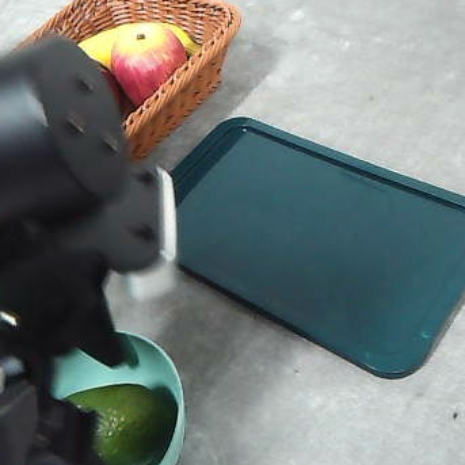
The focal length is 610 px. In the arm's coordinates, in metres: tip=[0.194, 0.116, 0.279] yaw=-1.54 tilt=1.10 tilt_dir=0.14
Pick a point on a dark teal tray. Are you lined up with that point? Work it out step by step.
Dark teal tray: at (338, 239)
Spot straight below the gripper: below the image
Gap right in the image ≈ 0.013 m
Gap up in the image ≈ 0.260 m
Image right, in the arm's axes = (cos(yaw), sin(yaw)) = (cos(-1.54), sin(-1.54)) = (0.031, -1.000)
Image up, in the arm's axes = (-sin(yaw), cos(yaw)) = (1.000, 0.031)
Move = gap right × image right + gap up × image up = 0.013 × (0.031, -1.000) + 0.260 × (1.000, 0.031) = (0.260, -0.005) m
New position = tip + move = (0.194, 0.116) + (0.260, -0.005) = (0.454, 0.111) m
Length of the move = √(0.260² + (-0.005)²) = 0.260 m
Lined up (within 0.02 m)? 0.260 ≥ 0.02, so no
